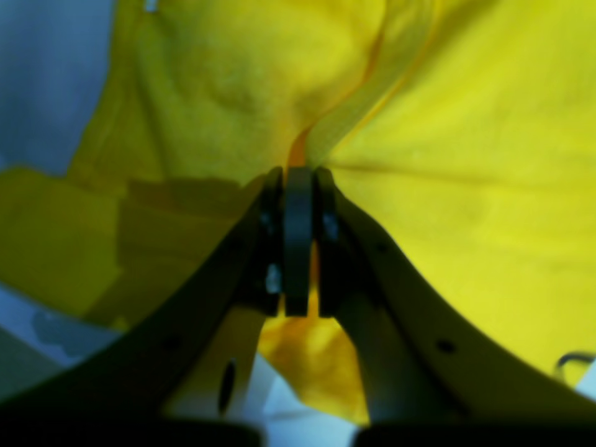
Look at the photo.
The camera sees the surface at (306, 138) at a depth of 0.14 m.
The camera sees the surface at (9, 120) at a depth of 0.15 m.
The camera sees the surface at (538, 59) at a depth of 0.13 m.
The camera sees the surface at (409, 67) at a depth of 0.13 m.
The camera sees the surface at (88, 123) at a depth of 0.14 m.
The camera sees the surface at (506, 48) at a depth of 0.13 m.
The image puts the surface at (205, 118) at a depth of 0.13 m.
